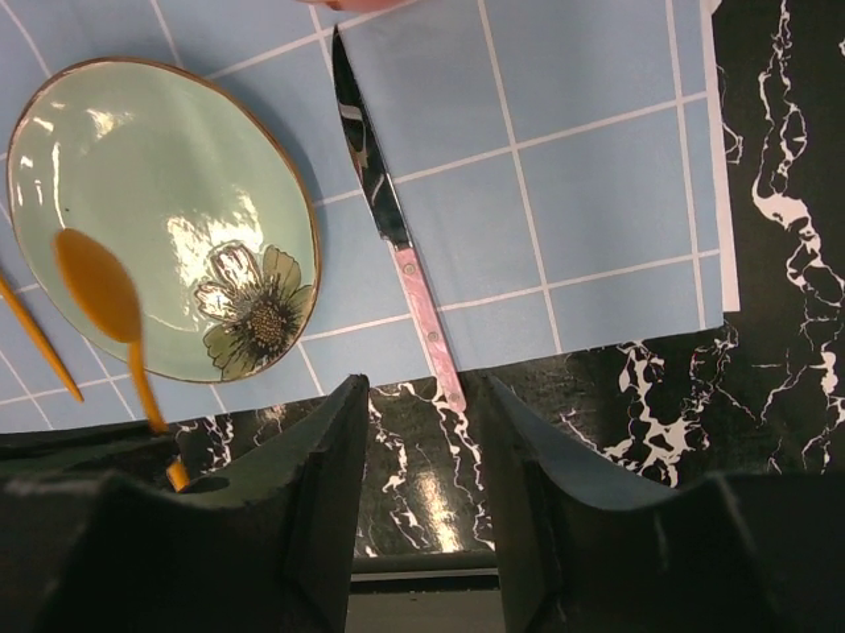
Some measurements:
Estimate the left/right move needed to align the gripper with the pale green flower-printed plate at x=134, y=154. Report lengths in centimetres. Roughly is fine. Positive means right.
-17
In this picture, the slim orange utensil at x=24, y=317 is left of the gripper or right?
left
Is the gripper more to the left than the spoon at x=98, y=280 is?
no
